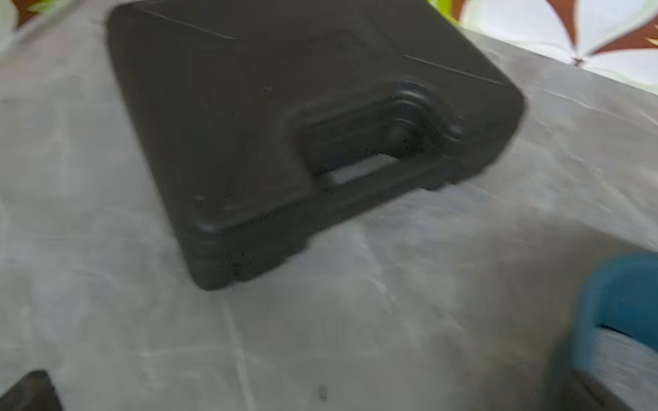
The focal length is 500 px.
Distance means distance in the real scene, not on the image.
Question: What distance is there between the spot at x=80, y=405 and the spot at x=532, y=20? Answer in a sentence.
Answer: It comes to 45.8 centimeters.

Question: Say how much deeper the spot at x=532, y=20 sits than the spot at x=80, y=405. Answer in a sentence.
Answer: It's 21.9 centimeters farther away.

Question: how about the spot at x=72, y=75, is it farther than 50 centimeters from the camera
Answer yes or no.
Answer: no

